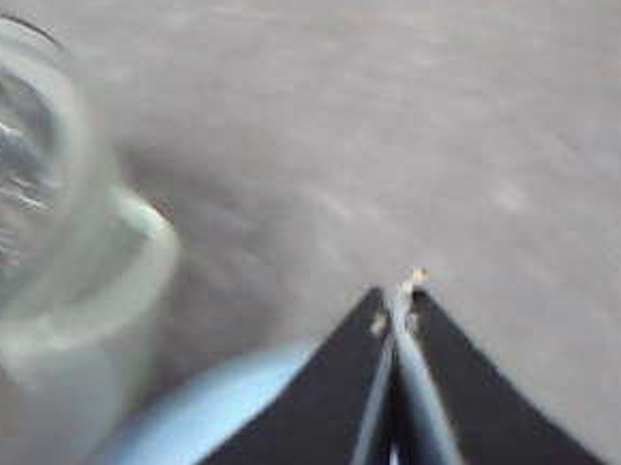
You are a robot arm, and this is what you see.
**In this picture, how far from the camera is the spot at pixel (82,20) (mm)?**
about 680mm

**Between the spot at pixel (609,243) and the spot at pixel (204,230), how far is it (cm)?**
about 21cm

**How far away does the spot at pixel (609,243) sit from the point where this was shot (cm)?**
about 48cm

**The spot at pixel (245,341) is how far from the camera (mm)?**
about 465mm

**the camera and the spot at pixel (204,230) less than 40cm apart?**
no

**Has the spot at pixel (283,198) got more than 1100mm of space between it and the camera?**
no

